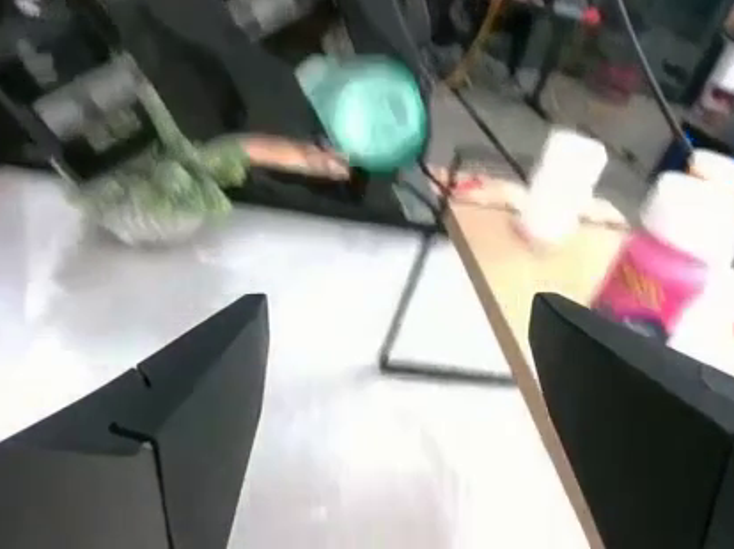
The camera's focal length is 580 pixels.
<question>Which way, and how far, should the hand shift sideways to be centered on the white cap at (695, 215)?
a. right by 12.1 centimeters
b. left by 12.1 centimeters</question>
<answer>a. right by 12.1 centimeters</answer>
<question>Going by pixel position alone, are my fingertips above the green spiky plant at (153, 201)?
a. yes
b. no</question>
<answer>b. no</answer>
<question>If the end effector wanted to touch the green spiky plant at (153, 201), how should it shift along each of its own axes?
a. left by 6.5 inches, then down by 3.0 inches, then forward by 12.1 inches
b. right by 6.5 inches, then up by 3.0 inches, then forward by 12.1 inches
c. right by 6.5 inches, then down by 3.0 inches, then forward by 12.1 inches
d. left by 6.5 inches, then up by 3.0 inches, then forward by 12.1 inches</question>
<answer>a. left by 6.5 inches, then down by 3.0 inches, then forward by 12.1 inches</answer>
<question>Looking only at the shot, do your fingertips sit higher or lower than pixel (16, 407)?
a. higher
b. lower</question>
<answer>a. higher</answer>
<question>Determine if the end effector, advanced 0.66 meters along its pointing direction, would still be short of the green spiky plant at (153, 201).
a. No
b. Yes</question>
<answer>a. No</answer>
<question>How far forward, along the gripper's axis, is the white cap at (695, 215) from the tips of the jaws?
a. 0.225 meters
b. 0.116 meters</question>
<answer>b. 0.116 meters</answer>
